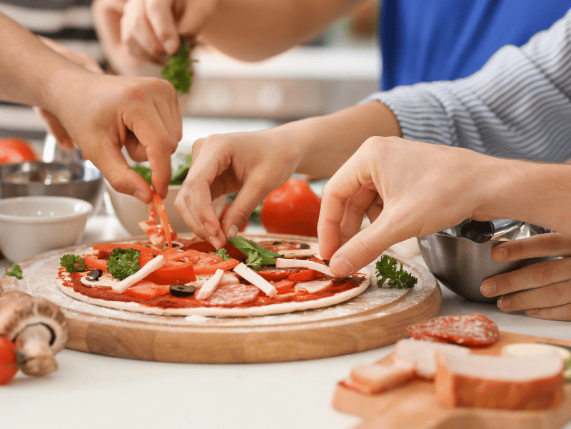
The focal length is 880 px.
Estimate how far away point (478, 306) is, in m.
0.85
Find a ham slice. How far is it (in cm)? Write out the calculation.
Pixel: (499, 381)
Edges: (435, 378), (562, 383)
Apparent size = √((562 − 435)² + (383 − 378)²) = 127 px
True size ≈ 8.7 cm
Distance = focal length × true size / apparent size = 880 × 8.7 / 127 = 60.3 cm
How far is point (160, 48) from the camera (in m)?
1.18
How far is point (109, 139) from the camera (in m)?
0.92
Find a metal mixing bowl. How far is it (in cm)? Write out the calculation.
Pixel: (471, 259)
Edges: (427, 265), (549, 257)
Apparent size = √((549 − 427)² + (265 − 257)²) = 122 px
True size ≈ 11.3 cm
Distance = focal length × true size / apparent size = 880 × 11.3 / 122 = 81.5 cm
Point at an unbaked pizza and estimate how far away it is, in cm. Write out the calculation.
Pixel: (203, 275)
Edges: (59, 271), (368, 282)
Apparent size = √((368 − 59)² + (282 − 271)²) = 309 px
True size ≈ 29.3 cm
Distance = focal length × true size / apparent size = 880 × 29.3 / 309 = 83.4 cm
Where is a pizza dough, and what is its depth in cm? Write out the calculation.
Pixel: (229, 300)
Edges: (63, 292), (367, 287)
Apparent size = √((367 − 63)² + (292 − 287)²) = 304 px
True size ≈ 26.6 cm
Distance = focal length × true size / apparent size = 880 × 26.6 / 304 = 77.0 cm
